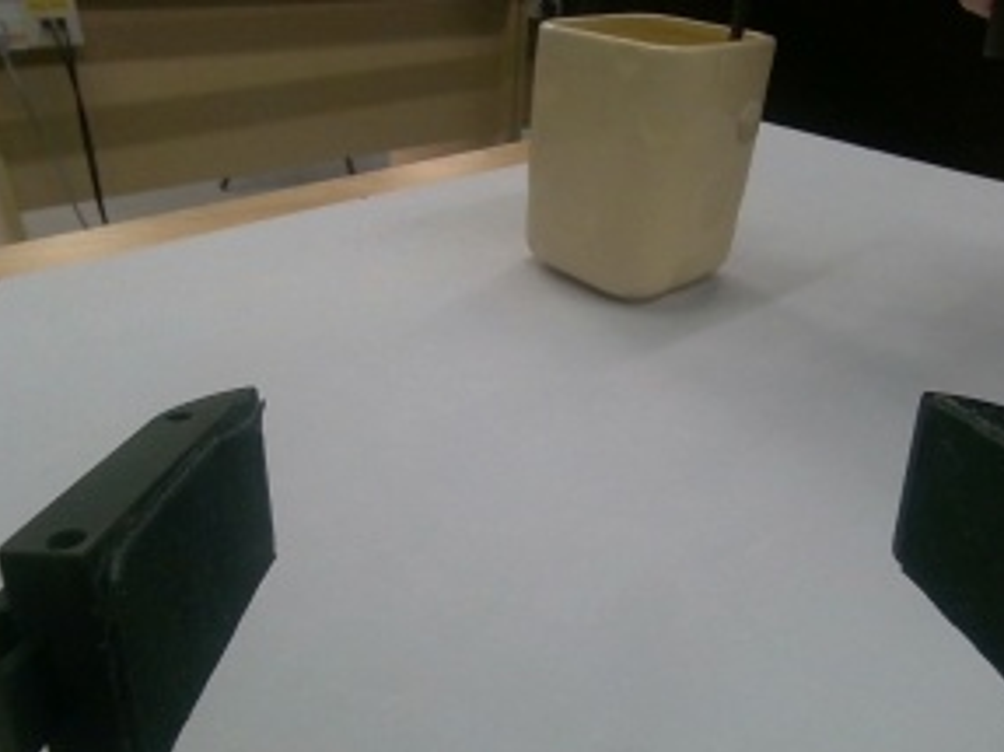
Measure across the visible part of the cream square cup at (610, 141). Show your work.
Actual size ≈ 10.0 cm
Opposite edges: (526, 132), (749, 157)
Apparent size = √((749 - 526)² + (157 - 132)²) = 224 px
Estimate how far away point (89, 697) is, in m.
0.068
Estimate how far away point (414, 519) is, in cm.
22.7
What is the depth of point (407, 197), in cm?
45.8
